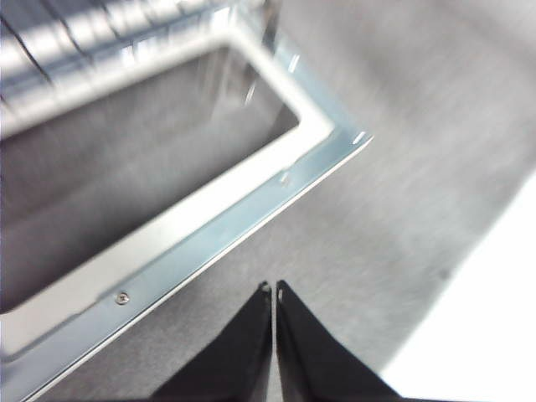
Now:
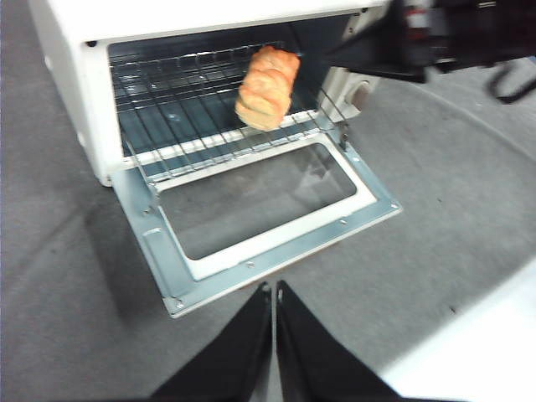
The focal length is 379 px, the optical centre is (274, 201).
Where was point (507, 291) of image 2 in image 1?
[503, 232]
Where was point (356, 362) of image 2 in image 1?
on the gripper
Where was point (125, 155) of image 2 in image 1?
out of view
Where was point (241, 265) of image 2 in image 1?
[104, 302]
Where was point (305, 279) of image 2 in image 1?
[233, 278]
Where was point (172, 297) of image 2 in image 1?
out of view
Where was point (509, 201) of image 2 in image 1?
[489, 106]
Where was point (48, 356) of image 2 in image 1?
out of view
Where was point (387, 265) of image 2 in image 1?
[352, 229]
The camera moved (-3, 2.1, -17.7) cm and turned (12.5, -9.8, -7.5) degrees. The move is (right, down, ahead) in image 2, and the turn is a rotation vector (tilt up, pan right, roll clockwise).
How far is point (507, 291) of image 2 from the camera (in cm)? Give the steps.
Match in image 1: (503, 232)
Lens distortion: small
Corrected for the turn = (503, 232) rotated by (-12.5, 9.8, 7.5) degrees = (606, 370)
Disparity in x = 606 - 507 = 99 px
Pixels from centre = 606 - 274 = 332 px
Depth = (focal length · move right - pixels from centre · move ahead) / disparity = (379 · (-3) - 332 · (-17.7)) / 99 = (-1137 - (-5876.4)) / 99 = 4739.4 / 99 = 47.9 cm
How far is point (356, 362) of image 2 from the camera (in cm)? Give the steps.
Match in image 1: it moves with the camera, so can't triangulate
Depth ≈ 7.5 cm
